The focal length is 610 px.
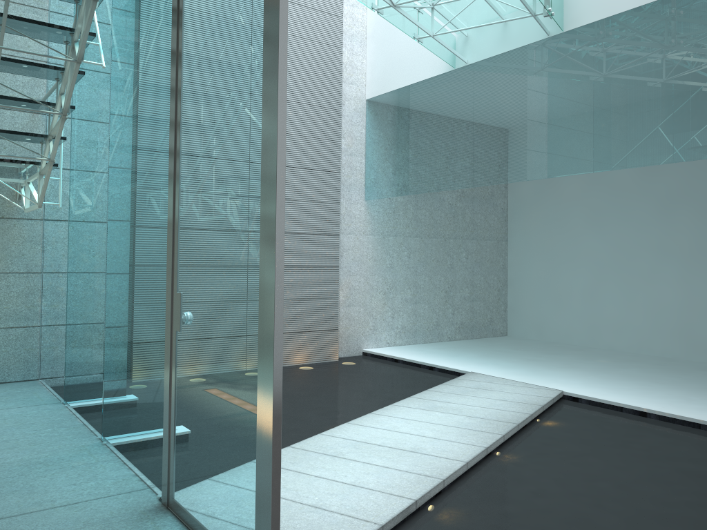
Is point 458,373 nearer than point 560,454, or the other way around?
point 560,454

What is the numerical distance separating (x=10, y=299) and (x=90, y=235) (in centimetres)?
160

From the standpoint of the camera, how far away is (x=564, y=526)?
2303 millimetres

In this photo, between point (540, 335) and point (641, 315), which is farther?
point (540, 335)

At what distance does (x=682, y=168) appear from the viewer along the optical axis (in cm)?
607

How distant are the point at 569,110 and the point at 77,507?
394 cm

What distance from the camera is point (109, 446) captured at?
2.98 m

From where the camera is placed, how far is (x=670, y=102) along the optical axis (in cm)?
389

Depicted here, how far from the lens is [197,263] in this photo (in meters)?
2.12

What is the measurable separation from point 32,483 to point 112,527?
24.9 inches

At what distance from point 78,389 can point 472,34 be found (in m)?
4.12

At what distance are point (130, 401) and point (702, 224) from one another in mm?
5468

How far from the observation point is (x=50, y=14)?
4.62 m

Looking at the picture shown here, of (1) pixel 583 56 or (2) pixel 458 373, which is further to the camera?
(2) pixel 458 373

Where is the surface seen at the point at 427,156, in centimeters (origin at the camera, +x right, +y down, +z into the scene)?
(69, -82, 571)

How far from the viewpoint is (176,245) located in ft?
7.50

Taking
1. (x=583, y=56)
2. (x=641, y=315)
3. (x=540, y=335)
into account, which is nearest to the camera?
(x=583, y=56)

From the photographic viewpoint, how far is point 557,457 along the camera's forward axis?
3.11 metres

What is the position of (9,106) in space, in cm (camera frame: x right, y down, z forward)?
(-176, -70, 312)

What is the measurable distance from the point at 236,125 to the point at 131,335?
1.31 metres

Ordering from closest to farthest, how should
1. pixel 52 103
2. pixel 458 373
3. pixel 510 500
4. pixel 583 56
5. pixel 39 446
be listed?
1. pixel 510 500
2. pixel 39 446
3. pixel 52 103
4. pixel 583 56
5. pixel 458 373

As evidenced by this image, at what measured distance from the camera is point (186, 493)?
7.05ft

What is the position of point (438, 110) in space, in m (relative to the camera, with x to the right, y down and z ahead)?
(0.78, -1.23, 5.62)
